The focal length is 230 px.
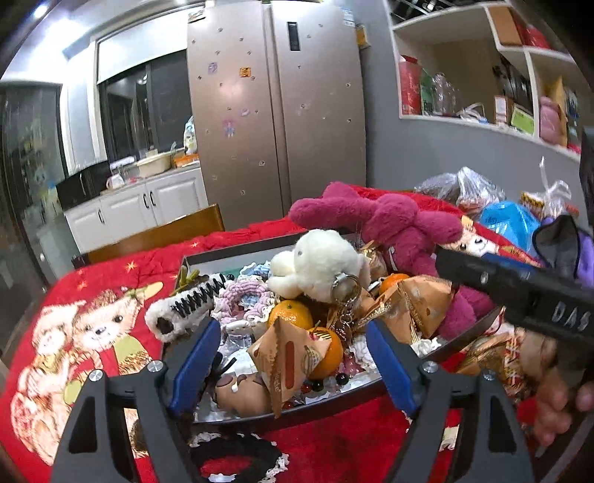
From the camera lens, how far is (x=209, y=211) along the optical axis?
0.503m

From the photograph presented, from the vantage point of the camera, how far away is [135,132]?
1.441m

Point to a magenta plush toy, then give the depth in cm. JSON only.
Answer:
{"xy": [401, 226], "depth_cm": 21.3}

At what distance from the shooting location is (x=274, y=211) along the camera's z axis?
48.35 inches

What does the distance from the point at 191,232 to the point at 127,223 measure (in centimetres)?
132.8

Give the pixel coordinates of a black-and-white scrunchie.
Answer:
(245, 461)

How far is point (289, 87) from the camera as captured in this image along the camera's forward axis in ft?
2.953

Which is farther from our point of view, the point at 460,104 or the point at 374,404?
the point at 460,104

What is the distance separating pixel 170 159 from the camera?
1.453m

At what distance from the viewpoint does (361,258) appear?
180mm

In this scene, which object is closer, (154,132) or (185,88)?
(185,88)

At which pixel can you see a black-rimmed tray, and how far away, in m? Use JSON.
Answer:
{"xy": [260, 243], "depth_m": 0.291}

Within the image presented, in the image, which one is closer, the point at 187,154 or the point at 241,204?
the point at 241,204

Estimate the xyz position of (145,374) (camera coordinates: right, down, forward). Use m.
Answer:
(-0.055, 0.044, 0.064)

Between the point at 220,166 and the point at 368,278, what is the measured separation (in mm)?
1052

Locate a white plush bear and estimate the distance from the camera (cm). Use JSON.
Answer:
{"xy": [319, 265], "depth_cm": 16.2}

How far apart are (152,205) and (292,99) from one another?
1.168m

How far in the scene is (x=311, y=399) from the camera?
0.143m

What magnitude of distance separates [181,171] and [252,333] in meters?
1.510

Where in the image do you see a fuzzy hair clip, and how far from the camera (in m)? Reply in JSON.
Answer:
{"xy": [186, 308], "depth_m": 0.169}

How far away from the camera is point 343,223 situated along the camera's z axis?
26.9 centimetres

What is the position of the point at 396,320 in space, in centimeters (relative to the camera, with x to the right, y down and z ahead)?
(7.6, 4.7, 15.0)
